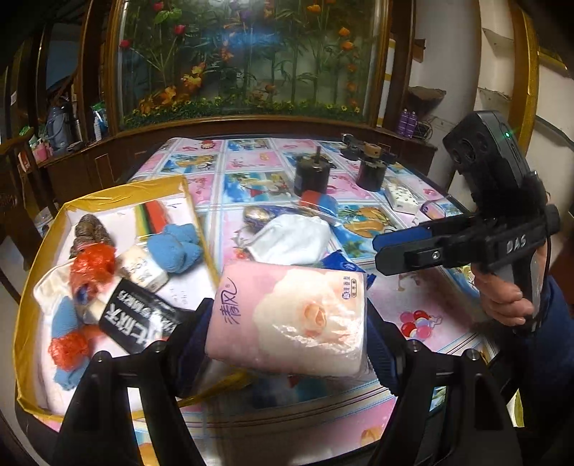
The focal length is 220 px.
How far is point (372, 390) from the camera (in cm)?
14.1
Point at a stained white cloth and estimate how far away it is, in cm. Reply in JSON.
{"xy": [291, 240], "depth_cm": 24.0}
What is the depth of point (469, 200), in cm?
106.0
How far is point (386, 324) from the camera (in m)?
0.088
